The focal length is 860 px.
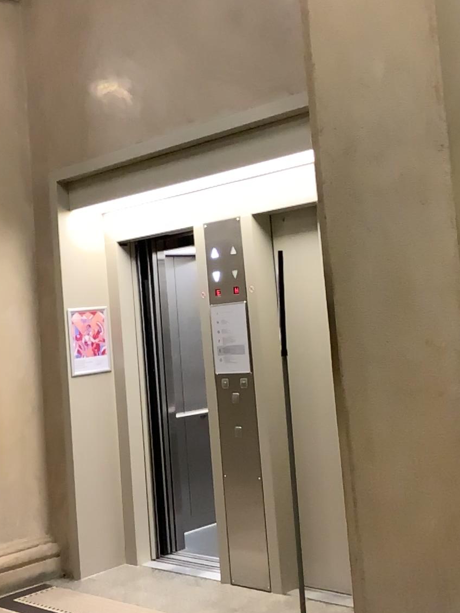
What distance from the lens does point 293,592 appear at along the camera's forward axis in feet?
16.2

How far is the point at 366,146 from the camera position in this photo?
297 cm

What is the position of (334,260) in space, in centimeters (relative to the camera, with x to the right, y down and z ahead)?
(38, -17, 309)

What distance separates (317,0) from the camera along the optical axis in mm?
3069

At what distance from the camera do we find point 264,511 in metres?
4.97

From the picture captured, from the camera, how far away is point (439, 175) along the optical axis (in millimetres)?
2801

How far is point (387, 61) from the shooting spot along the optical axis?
9.51 feet

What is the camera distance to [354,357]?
9.93 ft

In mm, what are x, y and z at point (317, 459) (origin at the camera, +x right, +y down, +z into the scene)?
(491, 844, 4853)

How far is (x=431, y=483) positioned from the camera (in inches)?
113

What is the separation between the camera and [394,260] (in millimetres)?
2916
